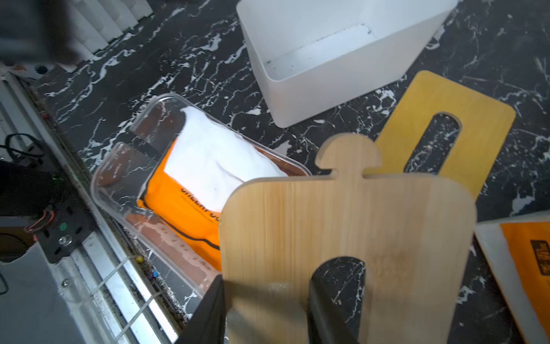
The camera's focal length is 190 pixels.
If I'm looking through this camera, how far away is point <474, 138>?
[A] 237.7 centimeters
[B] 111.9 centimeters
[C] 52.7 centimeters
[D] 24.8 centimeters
D
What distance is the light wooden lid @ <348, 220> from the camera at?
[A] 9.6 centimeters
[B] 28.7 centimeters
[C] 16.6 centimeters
A
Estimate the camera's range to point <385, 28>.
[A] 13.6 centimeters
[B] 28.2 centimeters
B
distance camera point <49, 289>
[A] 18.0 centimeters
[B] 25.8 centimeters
B
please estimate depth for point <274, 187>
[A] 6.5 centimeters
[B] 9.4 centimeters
B
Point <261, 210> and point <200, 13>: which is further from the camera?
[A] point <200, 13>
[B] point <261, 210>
A
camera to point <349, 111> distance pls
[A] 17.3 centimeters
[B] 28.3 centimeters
B
